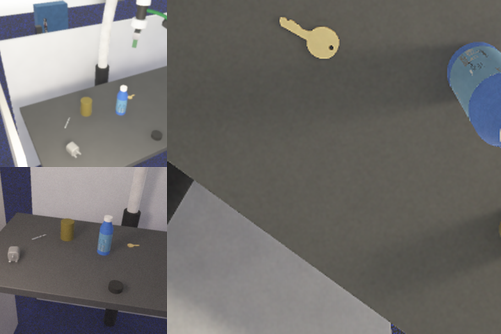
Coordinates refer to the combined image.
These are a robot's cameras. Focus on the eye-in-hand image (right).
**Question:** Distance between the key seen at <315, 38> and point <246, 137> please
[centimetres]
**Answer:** 10.9 centimetres

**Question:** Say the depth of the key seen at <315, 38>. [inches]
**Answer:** 16.2 inches

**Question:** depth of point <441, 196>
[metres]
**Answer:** 0.477 metres

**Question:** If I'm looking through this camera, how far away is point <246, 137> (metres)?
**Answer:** 0.457 metres

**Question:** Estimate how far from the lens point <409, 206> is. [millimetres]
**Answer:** 483 millimetres

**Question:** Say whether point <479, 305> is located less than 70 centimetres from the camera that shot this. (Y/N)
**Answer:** Y

